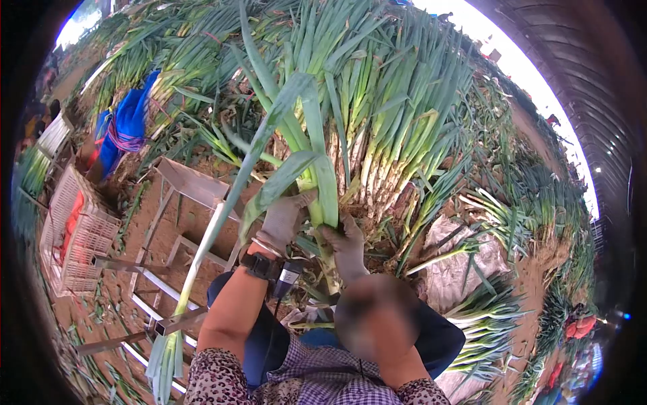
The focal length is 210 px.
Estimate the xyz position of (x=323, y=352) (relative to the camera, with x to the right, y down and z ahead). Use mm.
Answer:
(-13, 349, 402)

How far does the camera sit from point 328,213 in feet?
1.279

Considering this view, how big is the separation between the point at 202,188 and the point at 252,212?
15.44 inches

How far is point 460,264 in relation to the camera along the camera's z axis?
3.411 feet

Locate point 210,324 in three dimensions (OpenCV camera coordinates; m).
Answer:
(-0.178, 0.179, 0.235)

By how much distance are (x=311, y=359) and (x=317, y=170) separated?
1.305ft

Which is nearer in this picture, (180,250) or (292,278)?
(292,278)

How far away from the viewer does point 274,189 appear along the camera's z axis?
0.885 feet

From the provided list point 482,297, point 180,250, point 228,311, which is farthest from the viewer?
point 482,297

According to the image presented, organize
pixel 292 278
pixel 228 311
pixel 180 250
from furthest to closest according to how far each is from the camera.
pixel 180 250 > pixel 292 278 > pixel 228 311

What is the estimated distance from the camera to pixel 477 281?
3.358ft

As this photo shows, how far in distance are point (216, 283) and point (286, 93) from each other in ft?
1.163

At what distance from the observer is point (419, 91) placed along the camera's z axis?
26.79 inches

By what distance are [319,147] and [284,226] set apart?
14.6 cm

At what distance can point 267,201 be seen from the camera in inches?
10.38

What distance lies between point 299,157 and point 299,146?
7.7cm

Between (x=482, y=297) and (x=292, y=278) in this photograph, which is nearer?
(x=292, y=278)

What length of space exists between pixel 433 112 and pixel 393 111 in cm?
23.3

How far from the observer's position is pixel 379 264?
88.9 centimetres

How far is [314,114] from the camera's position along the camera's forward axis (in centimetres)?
32.6

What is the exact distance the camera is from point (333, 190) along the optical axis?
374 millimetres

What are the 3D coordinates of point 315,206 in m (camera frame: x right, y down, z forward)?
(-0.025, 0.003, 0.386)

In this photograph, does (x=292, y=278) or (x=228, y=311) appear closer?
(x=228, y=311)
